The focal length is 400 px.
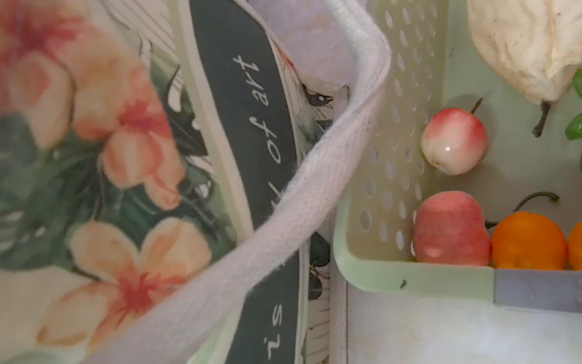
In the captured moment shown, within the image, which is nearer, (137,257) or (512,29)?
(137,257)

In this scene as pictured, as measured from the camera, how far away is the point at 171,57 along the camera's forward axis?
0.527ft

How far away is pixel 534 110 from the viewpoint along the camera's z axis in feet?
0.658

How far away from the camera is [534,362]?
0.553 ft

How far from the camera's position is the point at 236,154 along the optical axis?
162 mm

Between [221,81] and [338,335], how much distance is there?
153mm

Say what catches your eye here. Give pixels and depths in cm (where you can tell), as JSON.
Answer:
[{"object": "strap", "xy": [291, 194]}, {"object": "pale green basket", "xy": [414, 279], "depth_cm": 13.5}]

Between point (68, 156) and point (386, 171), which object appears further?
point (386, 171)

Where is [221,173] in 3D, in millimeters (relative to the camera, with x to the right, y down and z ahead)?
(-24, -3, 153)

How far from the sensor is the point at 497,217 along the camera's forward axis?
0.644ft

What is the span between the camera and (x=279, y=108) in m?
0.202

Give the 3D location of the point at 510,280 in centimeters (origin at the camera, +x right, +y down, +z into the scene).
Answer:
(6.8, 2.8, 11.4)

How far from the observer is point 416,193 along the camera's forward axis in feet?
0.694

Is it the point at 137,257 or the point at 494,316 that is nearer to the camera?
the point at 137,257

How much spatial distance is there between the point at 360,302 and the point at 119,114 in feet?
0.548

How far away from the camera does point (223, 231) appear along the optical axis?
14.2cm

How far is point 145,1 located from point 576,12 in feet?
0.596

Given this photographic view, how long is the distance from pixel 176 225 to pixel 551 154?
180 millimetres
